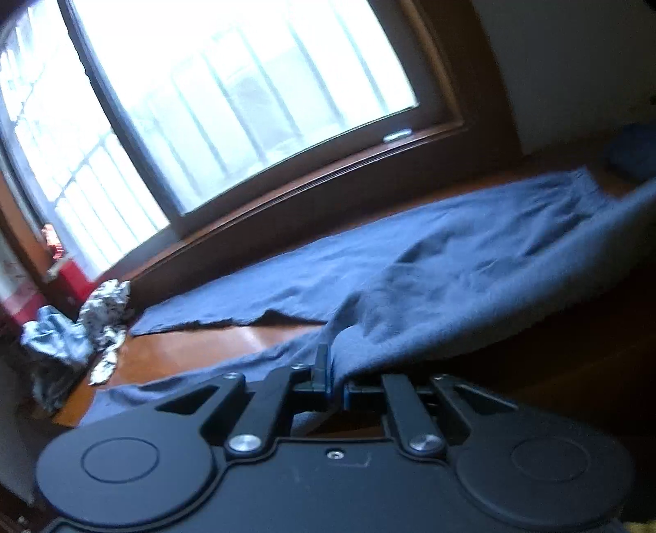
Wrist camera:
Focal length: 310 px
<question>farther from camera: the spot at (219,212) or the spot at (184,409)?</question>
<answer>The spot at (219,212).</answer>
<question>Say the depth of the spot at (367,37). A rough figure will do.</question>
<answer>458 millimeters.</answer>
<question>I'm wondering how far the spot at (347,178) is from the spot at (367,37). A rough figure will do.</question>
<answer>312 millimeters.</answer>
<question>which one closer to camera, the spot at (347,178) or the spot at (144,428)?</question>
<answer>The spot at (144,428).</answer>
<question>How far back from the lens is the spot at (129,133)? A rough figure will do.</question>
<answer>599 millimeters.</answer>
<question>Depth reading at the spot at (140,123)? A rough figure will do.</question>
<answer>597 millimeters.</answer>
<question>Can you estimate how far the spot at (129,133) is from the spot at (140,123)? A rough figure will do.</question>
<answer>39 millimeters.</answer>
